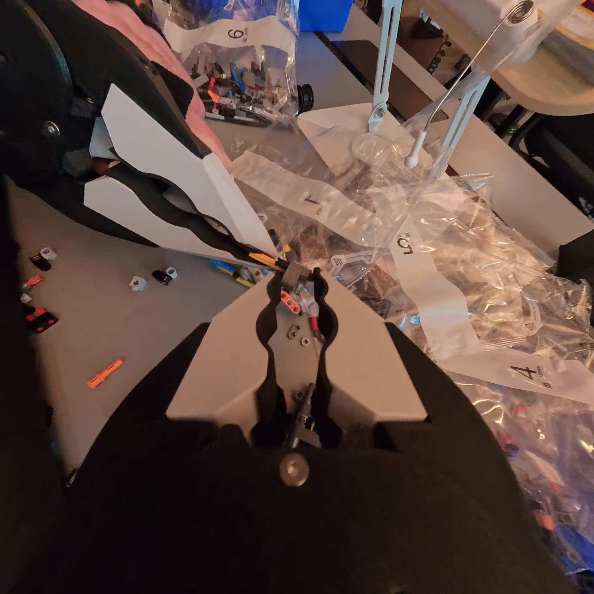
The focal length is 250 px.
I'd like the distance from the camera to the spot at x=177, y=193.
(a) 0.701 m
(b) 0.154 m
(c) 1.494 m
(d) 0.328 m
b
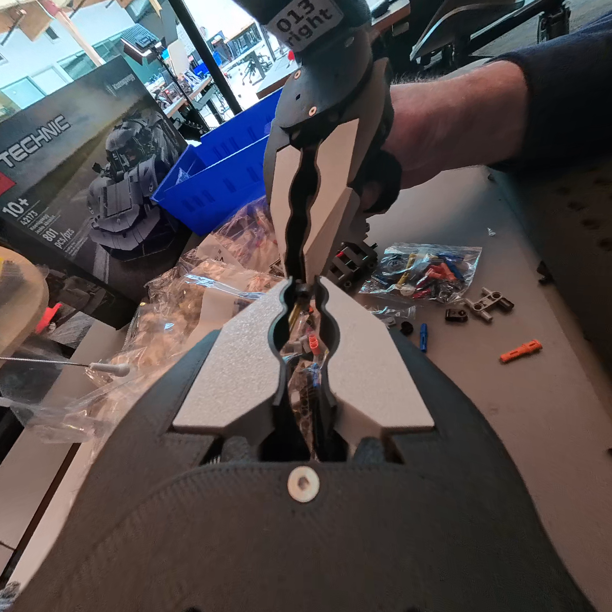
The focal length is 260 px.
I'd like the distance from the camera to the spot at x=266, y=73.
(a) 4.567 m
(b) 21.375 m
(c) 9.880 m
a
